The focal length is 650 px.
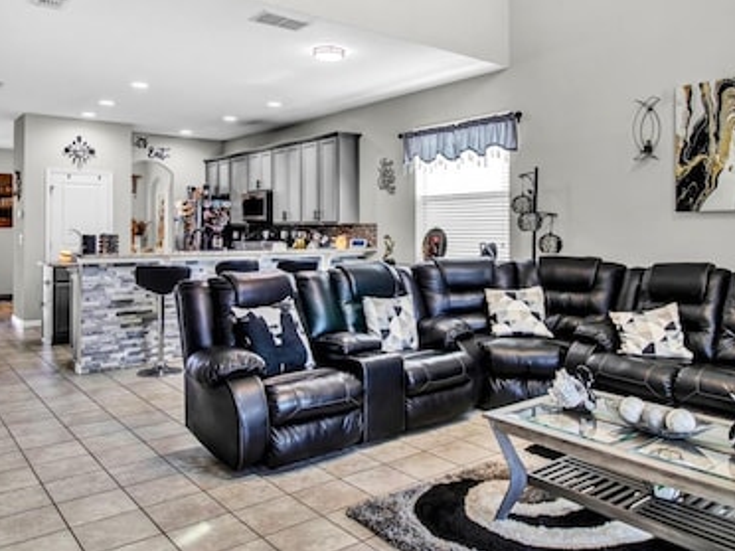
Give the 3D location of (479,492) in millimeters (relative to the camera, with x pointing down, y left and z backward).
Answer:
(1056, -549, -3217)

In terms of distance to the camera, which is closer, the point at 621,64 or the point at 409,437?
the point at 409,437

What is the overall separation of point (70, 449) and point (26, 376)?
2309mm

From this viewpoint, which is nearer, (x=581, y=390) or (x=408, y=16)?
(x=581, y=390)

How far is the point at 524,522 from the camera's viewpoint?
2885mm

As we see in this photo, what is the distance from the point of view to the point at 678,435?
8.69ft

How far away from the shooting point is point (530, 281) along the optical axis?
5.28 meters

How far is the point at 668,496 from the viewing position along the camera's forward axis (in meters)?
2.84

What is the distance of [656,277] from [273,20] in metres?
3.41

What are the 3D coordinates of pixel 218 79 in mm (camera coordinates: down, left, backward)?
(-2001, 1514, -6629)

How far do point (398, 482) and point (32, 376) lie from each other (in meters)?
4.06

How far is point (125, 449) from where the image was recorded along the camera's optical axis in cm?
404

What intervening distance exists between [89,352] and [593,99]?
502 cm

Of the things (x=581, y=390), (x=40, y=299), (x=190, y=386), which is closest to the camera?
(x=581, y=390)

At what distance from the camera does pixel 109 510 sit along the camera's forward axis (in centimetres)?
317

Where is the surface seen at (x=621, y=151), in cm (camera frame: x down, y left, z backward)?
(-103, -211, -530)

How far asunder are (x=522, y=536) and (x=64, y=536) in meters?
1.96

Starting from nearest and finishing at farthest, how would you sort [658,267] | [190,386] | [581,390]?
[581,390] → [190,386] → [658,267]

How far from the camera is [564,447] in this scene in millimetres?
2662

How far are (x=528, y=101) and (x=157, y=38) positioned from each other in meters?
3.30

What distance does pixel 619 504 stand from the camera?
2757mm

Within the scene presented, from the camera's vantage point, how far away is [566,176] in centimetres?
573

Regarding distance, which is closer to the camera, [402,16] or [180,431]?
[180,431]
